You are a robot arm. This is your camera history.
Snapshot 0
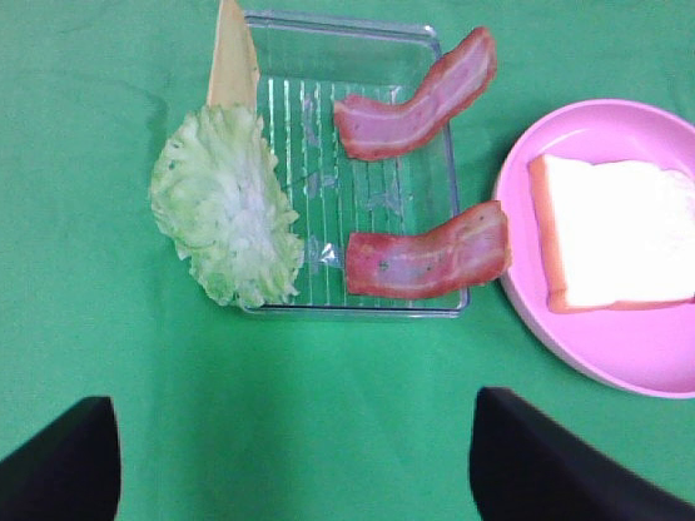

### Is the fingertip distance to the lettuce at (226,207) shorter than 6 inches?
No

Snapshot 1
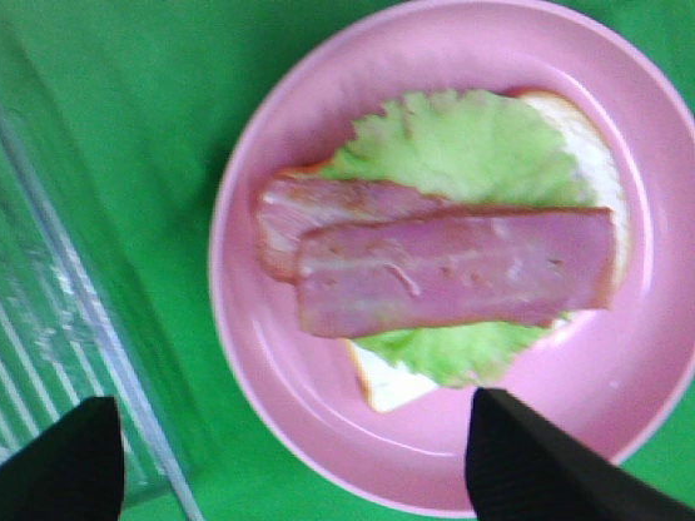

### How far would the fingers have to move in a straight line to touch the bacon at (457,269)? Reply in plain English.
About 5.6 inches straight-line.

